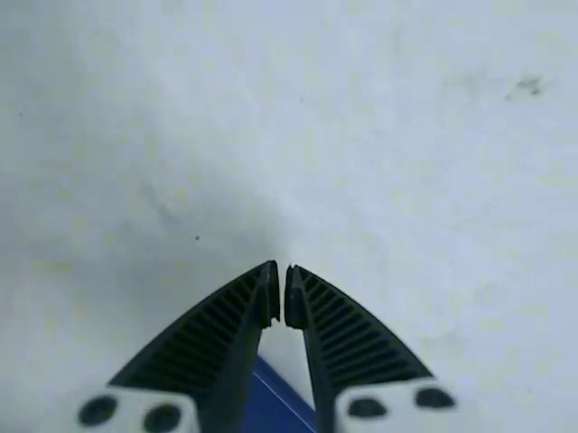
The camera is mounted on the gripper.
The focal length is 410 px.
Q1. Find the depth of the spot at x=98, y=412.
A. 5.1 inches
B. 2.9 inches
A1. B

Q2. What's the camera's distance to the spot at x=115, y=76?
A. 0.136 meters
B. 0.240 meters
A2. A

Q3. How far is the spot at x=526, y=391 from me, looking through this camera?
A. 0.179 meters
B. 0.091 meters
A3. A

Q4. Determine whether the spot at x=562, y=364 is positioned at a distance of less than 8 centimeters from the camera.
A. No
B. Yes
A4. A

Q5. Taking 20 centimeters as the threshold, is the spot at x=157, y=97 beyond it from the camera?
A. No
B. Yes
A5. A

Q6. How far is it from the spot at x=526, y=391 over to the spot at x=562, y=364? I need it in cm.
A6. 1.9 centimeters

